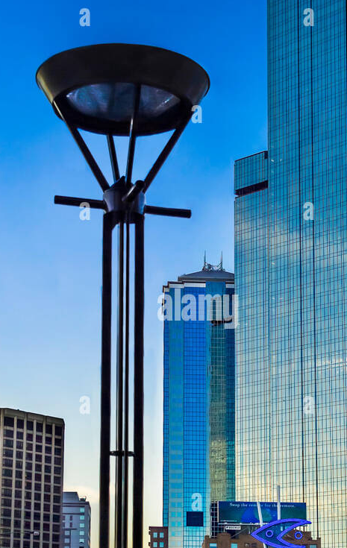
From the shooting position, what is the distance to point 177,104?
14.6 m

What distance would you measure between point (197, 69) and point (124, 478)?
530 cm

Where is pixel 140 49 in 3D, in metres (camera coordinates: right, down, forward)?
(-0.40, -2.76, 13.96)

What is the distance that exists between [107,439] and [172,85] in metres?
4.52

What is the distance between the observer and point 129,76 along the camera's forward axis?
46.1 feet

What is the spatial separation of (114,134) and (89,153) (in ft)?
2.58

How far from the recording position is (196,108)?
48.7 ft

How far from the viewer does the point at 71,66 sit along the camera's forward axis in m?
14.2

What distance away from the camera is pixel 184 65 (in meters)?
14.3

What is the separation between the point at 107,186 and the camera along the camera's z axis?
1504 cm

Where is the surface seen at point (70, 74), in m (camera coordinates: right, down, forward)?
(-1.29, -2.50, 14.21)

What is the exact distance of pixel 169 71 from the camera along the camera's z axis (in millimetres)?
14191

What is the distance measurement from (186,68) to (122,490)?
5.39 meters

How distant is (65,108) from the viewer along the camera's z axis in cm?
1467

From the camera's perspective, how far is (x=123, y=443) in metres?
13.9

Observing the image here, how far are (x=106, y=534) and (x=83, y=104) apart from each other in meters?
5.52

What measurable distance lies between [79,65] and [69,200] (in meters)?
1.86

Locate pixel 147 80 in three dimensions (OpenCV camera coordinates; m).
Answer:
(-0.32, -2.40, 14.10)
